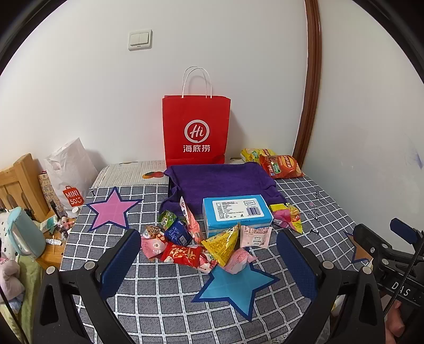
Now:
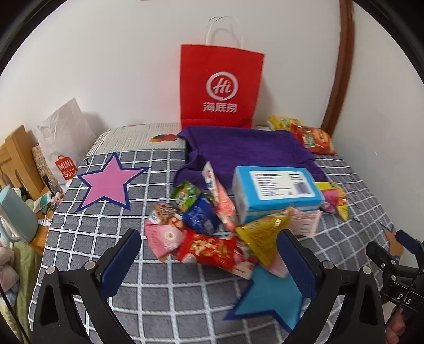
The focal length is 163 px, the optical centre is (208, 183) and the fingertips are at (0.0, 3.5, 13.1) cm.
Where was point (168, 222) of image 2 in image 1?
[155, 236]
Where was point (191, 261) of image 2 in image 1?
[170, 262]
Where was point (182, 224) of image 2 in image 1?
[164, 238]
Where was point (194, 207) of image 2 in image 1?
[172, 227]
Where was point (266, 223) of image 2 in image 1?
[221, 237]
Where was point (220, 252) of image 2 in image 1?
[188, 255]
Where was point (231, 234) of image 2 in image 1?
[198, 245]
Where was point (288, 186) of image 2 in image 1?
[241, 210]
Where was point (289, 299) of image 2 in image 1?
[241, 290]
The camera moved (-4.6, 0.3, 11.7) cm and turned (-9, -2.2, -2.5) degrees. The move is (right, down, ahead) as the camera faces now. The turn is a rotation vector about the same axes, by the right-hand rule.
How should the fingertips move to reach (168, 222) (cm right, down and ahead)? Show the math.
In image 1: (155, 236)
Lens distortion: too large to triangulate
Depth ≈ 21.2 cm
Right of the camera ≈ -5.5 cm
Down from the camera ≈ 5.2 cm
From the fingertips = (right, down, depth) − fingertips = (-5.5, 5.2, 21.2) − (0.0, 3.5, 13.1) = (-5.5, 1.7, 8.1) cm
Would the fingertips close on that exact spot? no
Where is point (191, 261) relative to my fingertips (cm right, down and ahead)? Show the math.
In image 1: (170, 262)
Lens distortion: too large to triangulate
Depth ≈ 18.3 cm
Right of the camera ≈ -2.2 cm
Down from the camera ≈ 9.6 cm
From the fingertips = (right, down, depth) − fingertips = (-2.2, 9.6, 18.3) − (0.0, 3.5, 13.1) = (-2.2, 6.1, 5.2) cm
Would the fingertips close on that exact spot? no
